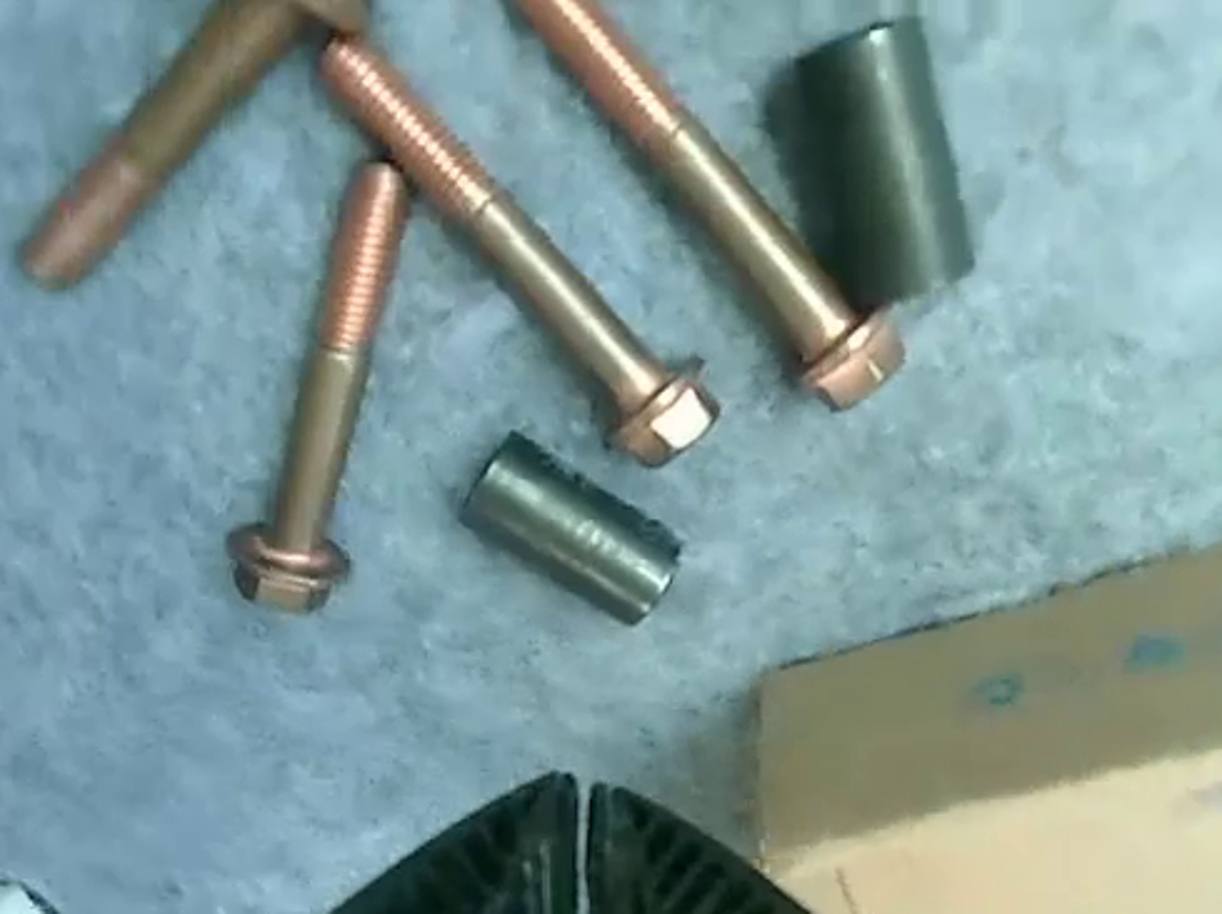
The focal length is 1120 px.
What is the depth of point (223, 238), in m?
0.17
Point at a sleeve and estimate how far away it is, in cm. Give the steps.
Position in the image: (573, 530)
Edges: (480, 470), (667, 590)
Size in the image = √((667 - 480)² + (590 - 470)²) = 222 px
Real size ≈ 3.5 cm
Distance from the camera = focal length · real size / size in the image = 1120 · 3.5 / 222 = 17.7 cm
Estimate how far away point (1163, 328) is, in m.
0.17
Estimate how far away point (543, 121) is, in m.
0.16
